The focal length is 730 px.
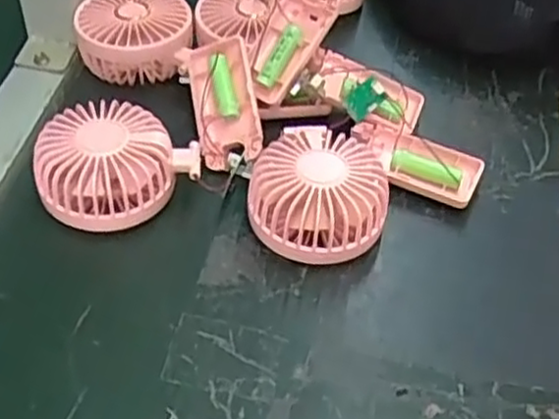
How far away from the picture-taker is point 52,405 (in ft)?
1.265

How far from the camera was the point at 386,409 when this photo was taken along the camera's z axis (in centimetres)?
39.2

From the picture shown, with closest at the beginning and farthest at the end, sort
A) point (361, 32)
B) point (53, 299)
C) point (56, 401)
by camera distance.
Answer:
1. point (56, 401)
2. point (53, 299)
3. point (361, 32)

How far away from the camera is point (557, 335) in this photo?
0.427 meters

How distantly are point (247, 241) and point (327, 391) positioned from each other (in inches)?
4.48

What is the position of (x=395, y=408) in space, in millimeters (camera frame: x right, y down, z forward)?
(62, 107, 393)

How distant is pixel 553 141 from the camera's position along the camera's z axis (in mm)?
543

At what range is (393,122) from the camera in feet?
1.720

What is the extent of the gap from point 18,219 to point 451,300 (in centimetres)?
27.6

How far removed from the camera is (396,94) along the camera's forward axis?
548 millimetres

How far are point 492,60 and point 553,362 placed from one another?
10.71 inches

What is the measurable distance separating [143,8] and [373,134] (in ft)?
0.661

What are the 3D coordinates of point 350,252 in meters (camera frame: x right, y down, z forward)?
(0.043, 0.027, 0.449)

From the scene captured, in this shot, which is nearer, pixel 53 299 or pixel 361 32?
pixel 53 299

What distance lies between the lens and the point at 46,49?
580 millimetres

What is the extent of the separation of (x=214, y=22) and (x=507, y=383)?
0.335m

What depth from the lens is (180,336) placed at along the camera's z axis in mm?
418

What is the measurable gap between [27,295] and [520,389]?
0.285 meters

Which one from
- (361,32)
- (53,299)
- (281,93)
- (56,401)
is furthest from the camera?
(361,32)

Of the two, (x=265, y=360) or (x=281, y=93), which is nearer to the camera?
(x=265, y=360)

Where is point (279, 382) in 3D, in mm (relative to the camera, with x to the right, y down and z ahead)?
(0, 95, 400)

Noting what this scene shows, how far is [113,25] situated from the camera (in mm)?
554
